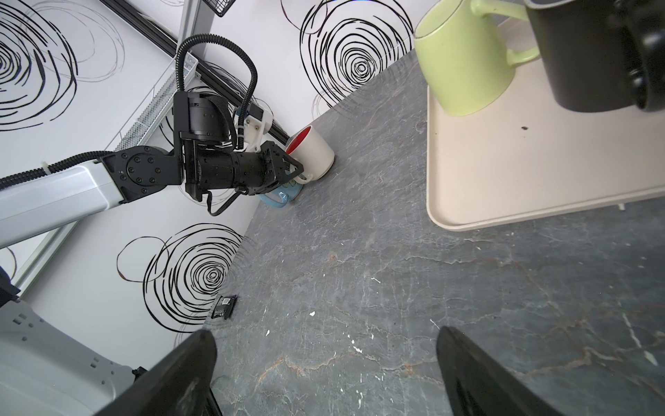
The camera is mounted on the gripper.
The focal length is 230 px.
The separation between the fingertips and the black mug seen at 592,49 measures 0.247 meters.
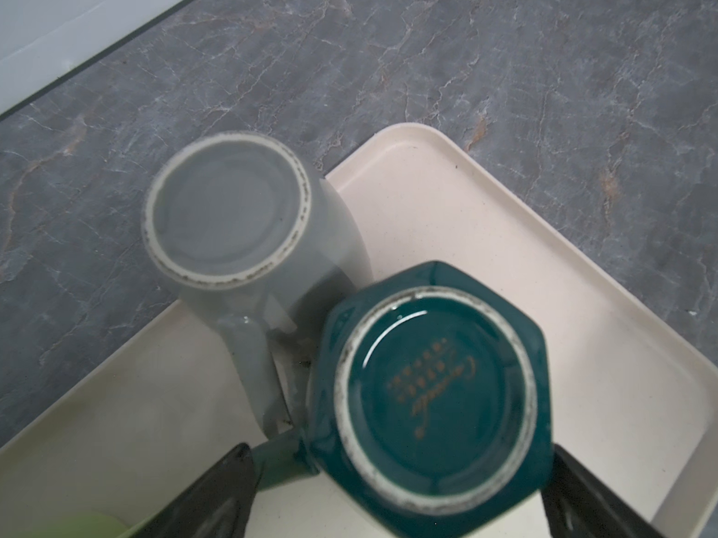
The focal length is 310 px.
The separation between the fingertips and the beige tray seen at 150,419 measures 0.166 meters.
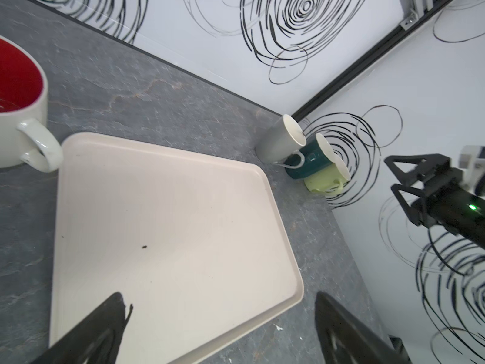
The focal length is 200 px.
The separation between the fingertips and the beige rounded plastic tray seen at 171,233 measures 0.202 meters.
